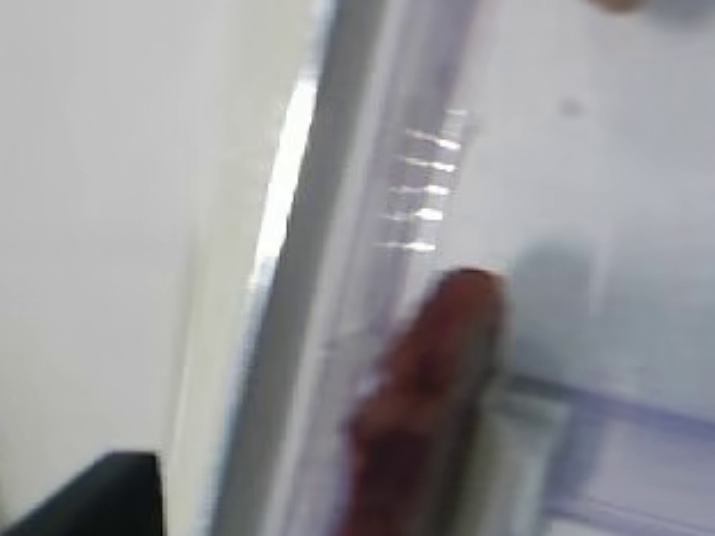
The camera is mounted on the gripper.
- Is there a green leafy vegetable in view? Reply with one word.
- No
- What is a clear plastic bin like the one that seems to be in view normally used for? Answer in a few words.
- Holding or storing things
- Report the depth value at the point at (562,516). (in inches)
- That's 11.2 inches.
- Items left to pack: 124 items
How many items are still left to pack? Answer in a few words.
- 124 items
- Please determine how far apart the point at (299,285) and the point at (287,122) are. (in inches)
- Roughly 1.7 inches.
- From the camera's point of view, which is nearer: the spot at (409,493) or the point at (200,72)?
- That would be the spot at (409,493).
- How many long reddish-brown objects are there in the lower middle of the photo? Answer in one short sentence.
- There is one long reddish-brown object.
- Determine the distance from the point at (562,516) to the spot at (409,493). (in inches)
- Straight line: 3.9 inches.
